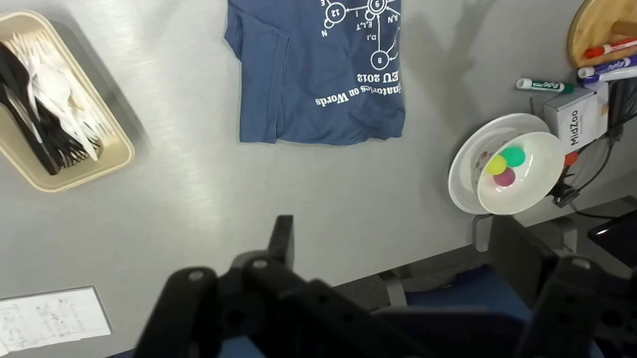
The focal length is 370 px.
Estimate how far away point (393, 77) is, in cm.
55.7
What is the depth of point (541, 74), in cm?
66.1
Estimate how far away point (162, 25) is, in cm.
50.1
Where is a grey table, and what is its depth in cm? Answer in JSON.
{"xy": [188, 238], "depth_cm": 67.4}
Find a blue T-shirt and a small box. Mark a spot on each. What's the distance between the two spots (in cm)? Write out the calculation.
Blue T-shirt: pixel (318, 74), depth ≈ 54.9 cm
Small box: pixel (573, 118), depth ≈ 67.1 cm
Offset in the image plane ≈ 46.8 cm
Depth offset = 67.1 - 54.9 = 12.2 cm
Total distance = √(offset in the image plane² + depth offset²) = √(46.8² + 12.2²) = 48.4 cm
